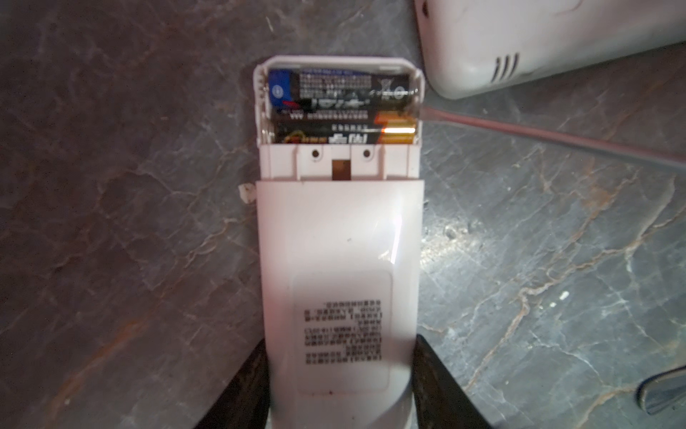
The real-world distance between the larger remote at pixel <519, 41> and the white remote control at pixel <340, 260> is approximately 0.082 metres.
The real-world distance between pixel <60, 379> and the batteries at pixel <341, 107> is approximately 0.144 metres.
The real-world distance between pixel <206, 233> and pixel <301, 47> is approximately 0.071 metres.
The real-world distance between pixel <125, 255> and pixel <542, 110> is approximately 0.164 metres.
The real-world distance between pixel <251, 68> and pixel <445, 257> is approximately 0.097 metres.
